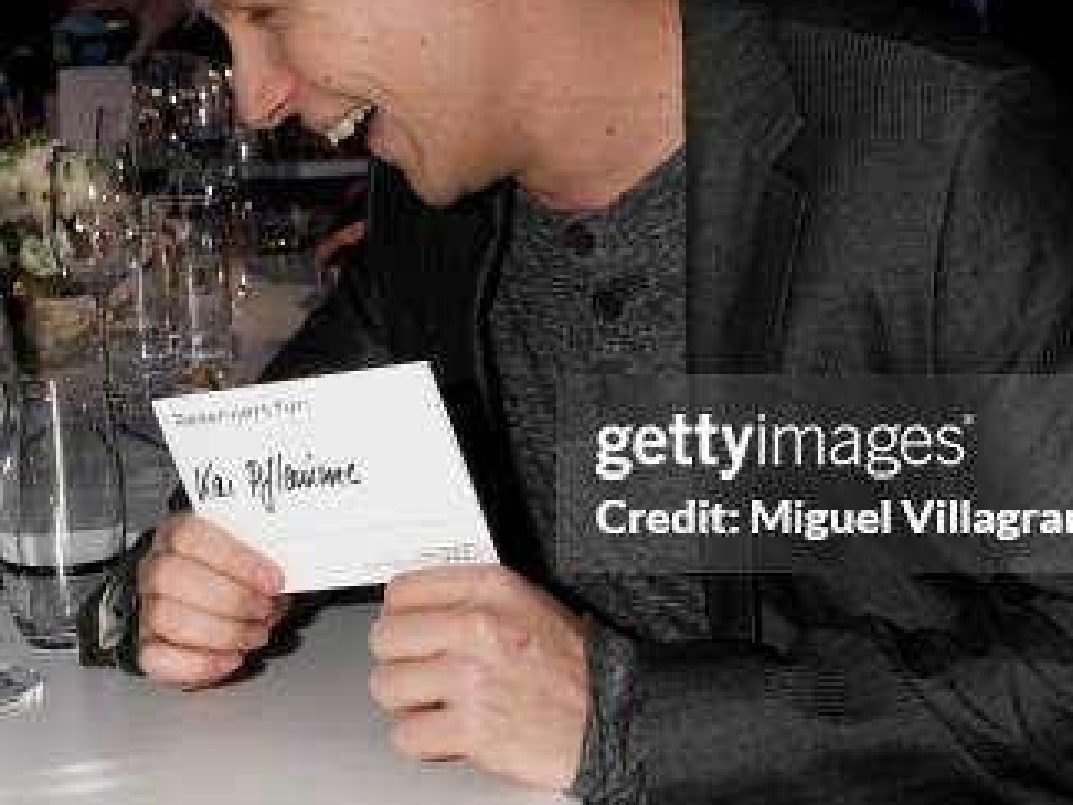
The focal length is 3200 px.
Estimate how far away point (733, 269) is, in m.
1.650
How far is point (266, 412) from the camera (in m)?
1.489
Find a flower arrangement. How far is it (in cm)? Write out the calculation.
Position in the image: (31, 243)
Edges: (24, 137), (48, 359)
Span in pixels = sqrt((48 - 24)^2 + (359 - 137)^2) = 223 px
True span ≈ 18.0 cm
Depth = focal length * true span / span in pixels = 3200 * 18.0 / 223 = 258.3 cm
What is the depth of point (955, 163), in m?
1.580
